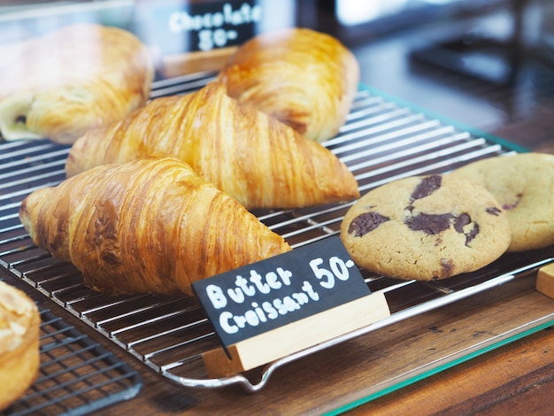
The black chalkboard sign at 288,302, length end to end?
7.7 cm.
Need the bigger of the wooden sign holder at 296,336 and the croissant at 222,149.
The croissant.
Let me check the distance from the croissant at 222,149 to the wooden sign holder at 296,336.
16.9 cm.
Does the croissant at 222,149 or the black chalkboard sign at 288,302 sit farther from the camera?
The croissant.
Whats the length of the cookie with chocolate chunk at 426,227
8.5 cm.
